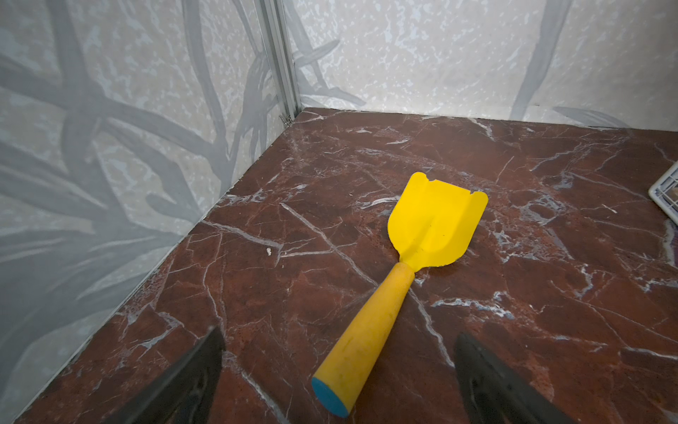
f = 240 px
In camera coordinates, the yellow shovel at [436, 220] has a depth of 8.5 in.
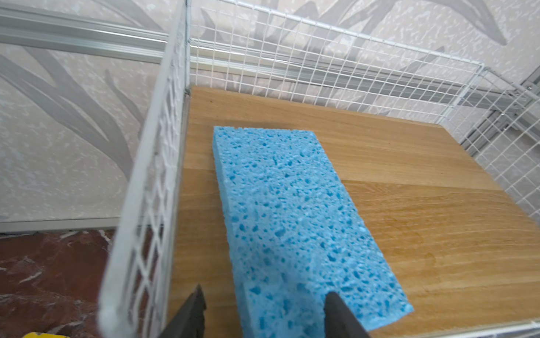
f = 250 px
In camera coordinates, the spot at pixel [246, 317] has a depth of 3.8 in.
